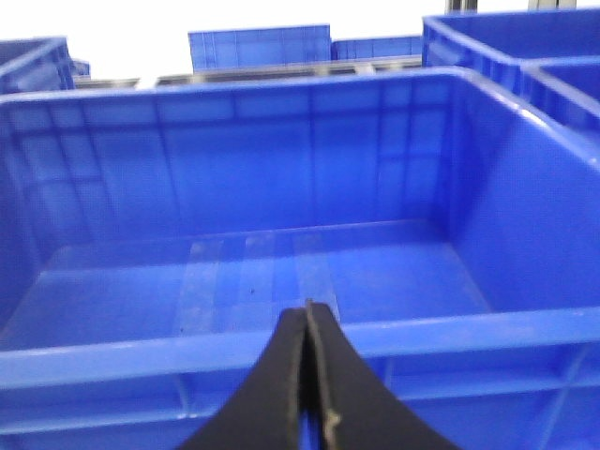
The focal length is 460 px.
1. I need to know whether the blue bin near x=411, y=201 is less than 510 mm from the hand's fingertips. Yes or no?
Yes
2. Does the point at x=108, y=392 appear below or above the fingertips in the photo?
Below
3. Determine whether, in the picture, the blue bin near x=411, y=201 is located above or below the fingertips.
Above
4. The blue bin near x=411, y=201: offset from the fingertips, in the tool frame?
Right 111 mm, down 76 mm, forward 332 mm
